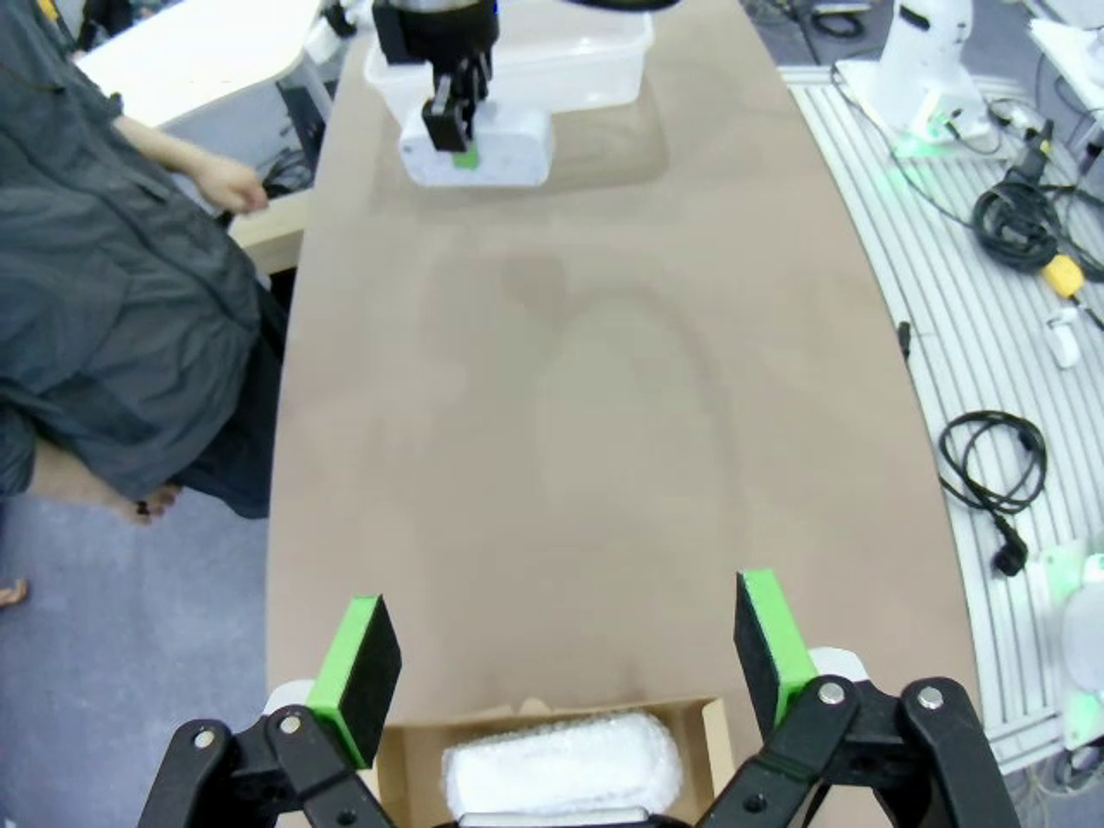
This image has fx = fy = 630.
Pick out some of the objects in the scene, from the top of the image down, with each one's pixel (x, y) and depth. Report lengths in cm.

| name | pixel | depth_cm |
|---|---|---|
| white table | [192, 56] | 91.2 |
| coiled black cable | [1015, 223] | 69.9 |
| coiled black cable | [1009, 559] | 53.4 |
| white bubble wrap package | [628, 759] | 34.8 |
| brown cardboard box | [406, 777] | 43.5 |

